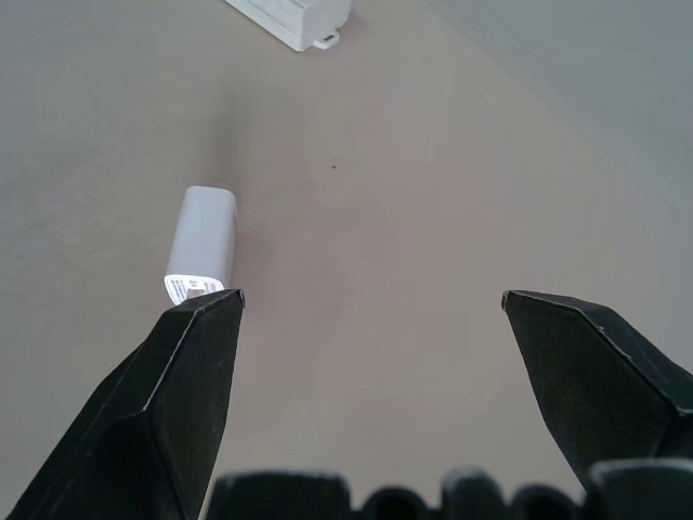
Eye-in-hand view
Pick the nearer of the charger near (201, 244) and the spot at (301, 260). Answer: That would be the charger near (201, 244).
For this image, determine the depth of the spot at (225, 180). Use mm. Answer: Somewhere near 236 mm.
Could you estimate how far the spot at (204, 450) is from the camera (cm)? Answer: 7 cm or so.
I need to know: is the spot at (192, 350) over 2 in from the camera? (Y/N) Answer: Y
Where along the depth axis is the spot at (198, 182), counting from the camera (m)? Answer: Depth: 0.23 m.
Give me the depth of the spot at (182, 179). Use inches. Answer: Roughly 9 in from the viewpoint.
